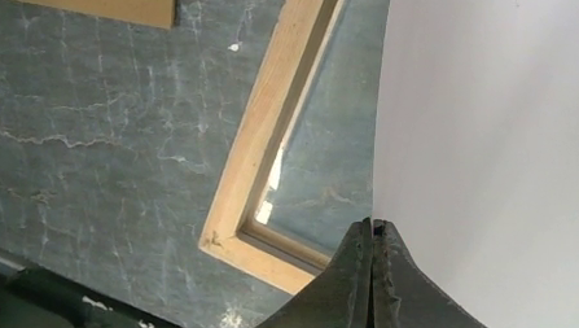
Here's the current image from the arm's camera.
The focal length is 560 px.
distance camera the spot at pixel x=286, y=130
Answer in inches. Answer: 10.6
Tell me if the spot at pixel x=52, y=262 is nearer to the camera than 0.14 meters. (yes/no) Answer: no
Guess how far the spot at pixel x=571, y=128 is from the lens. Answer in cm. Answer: 22.8
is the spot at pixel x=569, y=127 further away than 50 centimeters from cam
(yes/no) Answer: no
